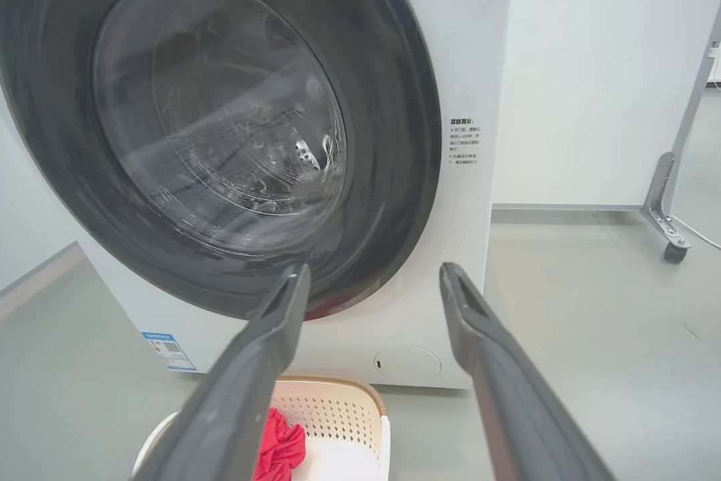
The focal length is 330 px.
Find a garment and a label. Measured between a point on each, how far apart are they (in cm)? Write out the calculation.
Garment: at (282, 446), depth ≈ 45.6 cm
Label: at (464, 130), depth ≈ 32.5 cm
Gap across the image ≈ 44.6 cm
Depth gap = 45.6 - 32.5 = 13.1 cm
Distance = √(gap across the image² + depth gap²) = √(44.6² + 13.1²) = 46.5 cm
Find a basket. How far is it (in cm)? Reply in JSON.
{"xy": [333, 404], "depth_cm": 48.7}
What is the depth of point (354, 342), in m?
0.52
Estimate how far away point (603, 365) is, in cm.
61.2
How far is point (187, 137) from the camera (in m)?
0.41
